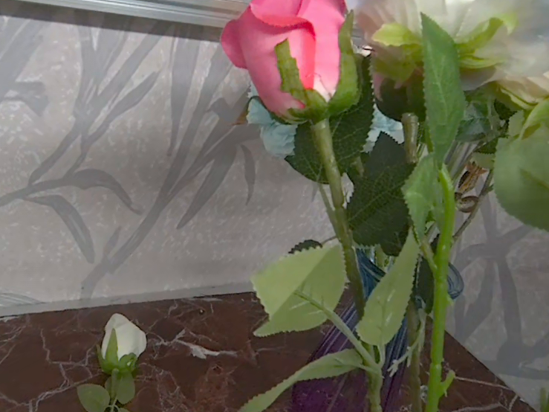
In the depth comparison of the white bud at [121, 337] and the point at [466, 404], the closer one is the white bud at [121, 337].
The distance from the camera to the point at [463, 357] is 0.855 metres.
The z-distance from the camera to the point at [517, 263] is 0.904 metres.
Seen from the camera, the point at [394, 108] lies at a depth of 0.250 metres.
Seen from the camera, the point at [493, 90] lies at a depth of 0.268 metres.
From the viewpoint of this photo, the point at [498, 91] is 0.267 metres away.
